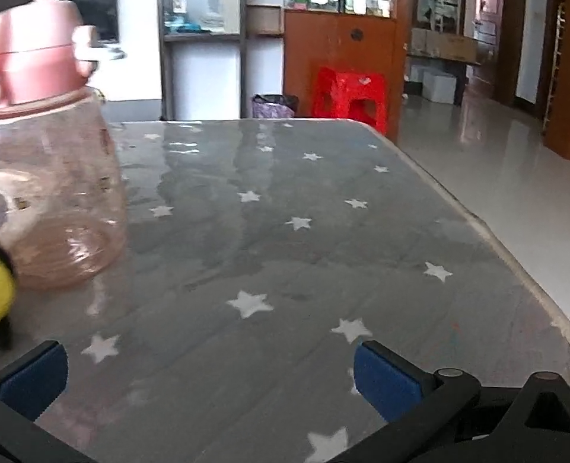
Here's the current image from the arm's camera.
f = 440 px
<question>Of point (318, 245) and point (329, 44), which sits deeper in the scene?</question>
<answer>point (329, 44)</answer>
<question>Depth check: which is nearer the camera, point (127, 174) or point (236, 71)?</question>
<answer>point (127, 174)</answer>
<question>Need depth of point (484, 167) from the camera. In meters, please.</question>
<answer>2.74</answer>
<question>What's the distance to point (470, 76) from the camera position, in meters?</question>
<answer>4.88</answer>
<question>Camera-to-point (191, 112) range, in meters?</question>
<answer>2.37</answer>
<question>Estimate the distance that separates point (470, 76) and point (127, 174). In meters, please.</question>
<answer>5.37</answer>
